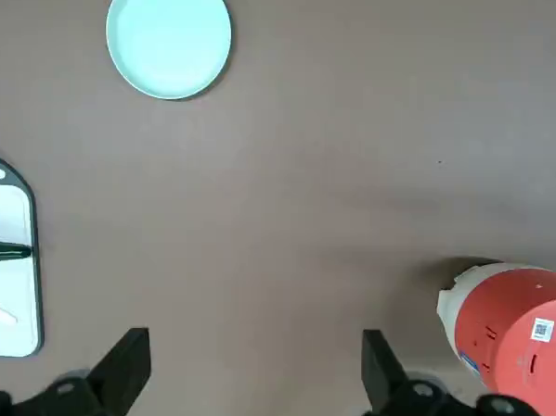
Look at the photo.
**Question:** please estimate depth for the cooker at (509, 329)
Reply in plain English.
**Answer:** The estimated depth of the cooker at (509, 329) from the camera is 16.1 inches.

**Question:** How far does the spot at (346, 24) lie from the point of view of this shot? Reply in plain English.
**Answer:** The distance between the lens and the spot at (346, 24) is 21.3 inches.

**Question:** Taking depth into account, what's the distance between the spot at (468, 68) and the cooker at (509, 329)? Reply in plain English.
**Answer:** distance from the spot at (468, 68) to the cooker at (509, 329) is roughly 14.8 inches

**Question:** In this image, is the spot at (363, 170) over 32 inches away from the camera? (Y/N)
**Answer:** N

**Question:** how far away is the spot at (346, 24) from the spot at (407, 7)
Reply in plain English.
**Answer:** distance from the spot at (407, 7) to the spot at (346, 24) is roughly 3.6 inches

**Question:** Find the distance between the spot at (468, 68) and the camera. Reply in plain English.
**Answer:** The camera depth at the spot at (468, 68) is 21.3 inches.

